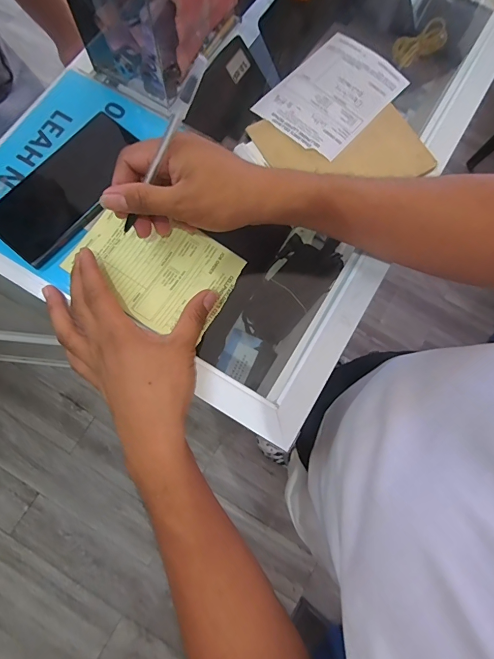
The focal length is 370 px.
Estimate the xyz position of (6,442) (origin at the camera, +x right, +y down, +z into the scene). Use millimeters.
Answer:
(-824, 388, 1283)

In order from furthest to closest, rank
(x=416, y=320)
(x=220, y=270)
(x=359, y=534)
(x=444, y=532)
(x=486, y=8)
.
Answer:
(x=416, y=320) → (x=486, y=8) → (x=220, y=270) → (x=359, y=534) → (x=444, y=532)

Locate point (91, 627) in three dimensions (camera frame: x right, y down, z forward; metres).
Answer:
(-0.469, 0.901, 1.130)

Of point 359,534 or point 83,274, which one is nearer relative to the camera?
point 359,534

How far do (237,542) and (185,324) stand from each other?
188 mm

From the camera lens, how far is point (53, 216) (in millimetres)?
1006

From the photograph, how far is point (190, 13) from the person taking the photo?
0.349 metres

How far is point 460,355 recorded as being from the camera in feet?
1.023

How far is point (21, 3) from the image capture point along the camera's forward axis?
0.615 meters

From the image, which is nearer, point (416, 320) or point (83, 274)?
point (83, 274)

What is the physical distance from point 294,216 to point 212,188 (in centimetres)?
7.0

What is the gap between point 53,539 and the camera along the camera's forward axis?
1.188 m

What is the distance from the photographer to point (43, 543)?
1.191 m

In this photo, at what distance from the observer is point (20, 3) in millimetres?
615

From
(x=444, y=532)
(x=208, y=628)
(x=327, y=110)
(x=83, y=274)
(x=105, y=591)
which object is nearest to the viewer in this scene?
(x=444, y=532)

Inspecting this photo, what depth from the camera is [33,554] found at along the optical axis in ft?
3.890

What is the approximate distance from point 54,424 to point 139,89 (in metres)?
1.207

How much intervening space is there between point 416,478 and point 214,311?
0.691ft

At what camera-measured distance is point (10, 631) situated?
1.145 m

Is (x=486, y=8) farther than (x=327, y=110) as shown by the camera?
Yes

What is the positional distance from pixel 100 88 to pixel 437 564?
49.7 centimetres

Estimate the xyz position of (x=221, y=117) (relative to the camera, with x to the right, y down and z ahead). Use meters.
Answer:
(-0.041, -0.342, 0.603)

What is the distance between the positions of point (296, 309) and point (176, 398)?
310 millimetres
